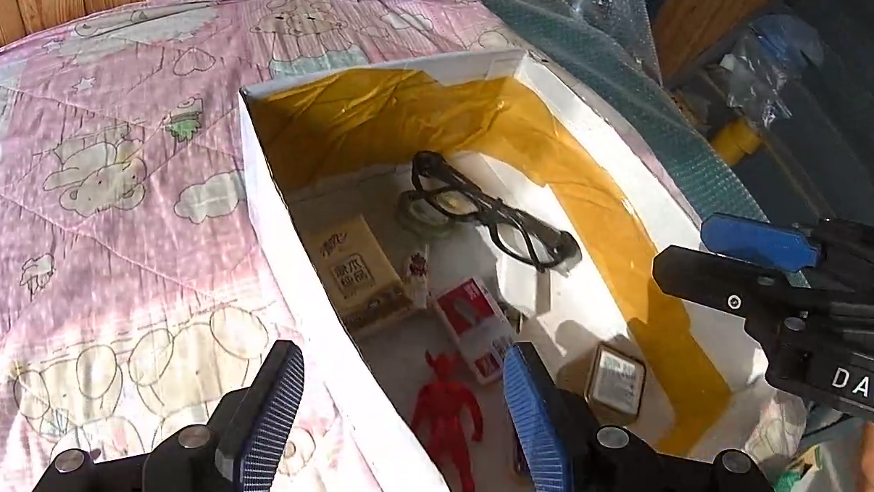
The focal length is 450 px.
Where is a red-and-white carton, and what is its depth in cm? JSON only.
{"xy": [472, 324], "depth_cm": 28.8}
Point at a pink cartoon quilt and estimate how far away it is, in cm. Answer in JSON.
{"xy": [41, 215], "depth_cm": 27.9}
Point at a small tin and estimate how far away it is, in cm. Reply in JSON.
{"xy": [617, 382], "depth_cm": 24.9}
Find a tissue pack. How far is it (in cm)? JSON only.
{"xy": [356, 273], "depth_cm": 28.0}
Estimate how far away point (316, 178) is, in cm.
32.4
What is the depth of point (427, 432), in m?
0.25
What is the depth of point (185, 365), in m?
0.25
